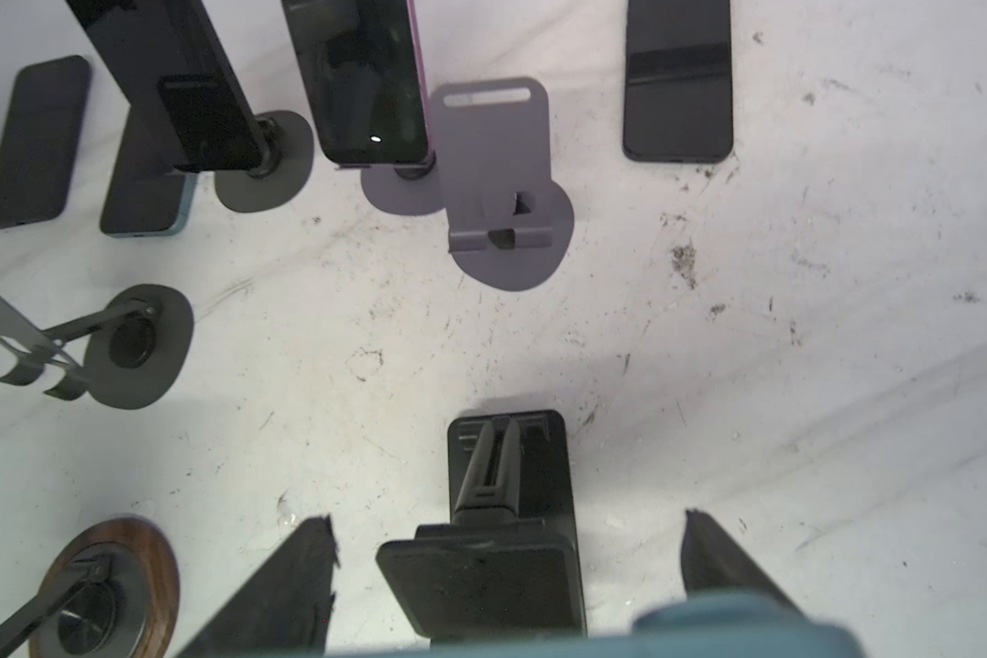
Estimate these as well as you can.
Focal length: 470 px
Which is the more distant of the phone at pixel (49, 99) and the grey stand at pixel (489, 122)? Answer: The phone.
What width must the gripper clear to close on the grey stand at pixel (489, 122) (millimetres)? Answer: 58 mm.
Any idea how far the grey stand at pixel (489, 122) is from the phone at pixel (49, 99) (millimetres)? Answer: 439 mm.
